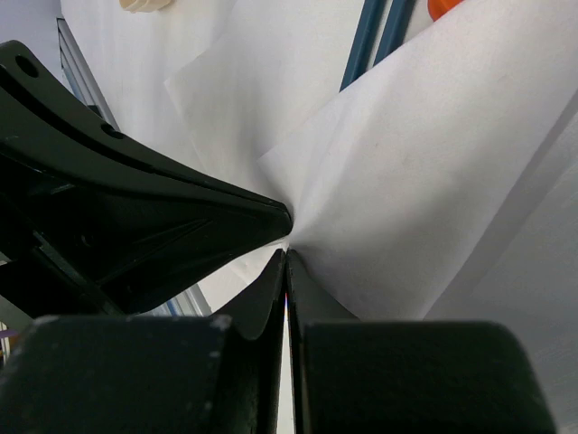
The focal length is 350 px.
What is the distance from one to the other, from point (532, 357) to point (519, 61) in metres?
0.073

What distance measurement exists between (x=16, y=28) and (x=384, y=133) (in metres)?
0.652

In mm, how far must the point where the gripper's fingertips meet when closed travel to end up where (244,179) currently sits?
58

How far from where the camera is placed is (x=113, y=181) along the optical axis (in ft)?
0.378

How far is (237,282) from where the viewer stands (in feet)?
0.730

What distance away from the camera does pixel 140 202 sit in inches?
5.02

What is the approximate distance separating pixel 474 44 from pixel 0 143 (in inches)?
4.80

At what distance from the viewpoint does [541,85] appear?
0.075m

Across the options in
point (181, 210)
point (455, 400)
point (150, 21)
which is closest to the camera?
point (455, 400)

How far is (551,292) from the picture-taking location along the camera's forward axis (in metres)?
0.085

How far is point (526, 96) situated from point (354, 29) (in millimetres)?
59

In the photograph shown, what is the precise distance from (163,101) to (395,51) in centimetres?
20.9

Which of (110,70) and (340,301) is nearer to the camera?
(340,301)

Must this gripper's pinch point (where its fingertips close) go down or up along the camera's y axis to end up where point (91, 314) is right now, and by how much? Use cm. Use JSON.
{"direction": "down", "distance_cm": 2.0}

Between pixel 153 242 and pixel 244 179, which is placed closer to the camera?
pixel 153 242

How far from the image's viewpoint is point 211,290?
0.260 m

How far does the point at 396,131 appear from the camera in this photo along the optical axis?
0.099 meters

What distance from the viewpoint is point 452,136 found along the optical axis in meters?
0.089

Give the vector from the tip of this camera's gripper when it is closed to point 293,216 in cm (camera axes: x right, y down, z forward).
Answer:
(0.4, -1.8, 0.7)

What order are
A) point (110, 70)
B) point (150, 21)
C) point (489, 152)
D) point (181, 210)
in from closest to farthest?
point (489, 152) < point (181, 210) < point (150, 21) < point (110, 70)

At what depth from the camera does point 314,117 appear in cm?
13.1

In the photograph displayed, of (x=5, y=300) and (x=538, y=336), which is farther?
(x=5, y=300)

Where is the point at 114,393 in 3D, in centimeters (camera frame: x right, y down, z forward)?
(-1.5, 1.5, 2.9)

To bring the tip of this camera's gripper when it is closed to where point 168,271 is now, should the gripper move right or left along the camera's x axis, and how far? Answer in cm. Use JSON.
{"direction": "left", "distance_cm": 4.9}

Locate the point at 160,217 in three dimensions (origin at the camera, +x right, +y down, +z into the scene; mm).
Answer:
(-49, 0, 134)

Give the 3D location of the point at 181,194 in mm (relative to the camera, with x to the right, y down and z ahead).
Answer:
(-40, -8, 129)

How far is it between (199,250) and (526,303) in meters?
0.116
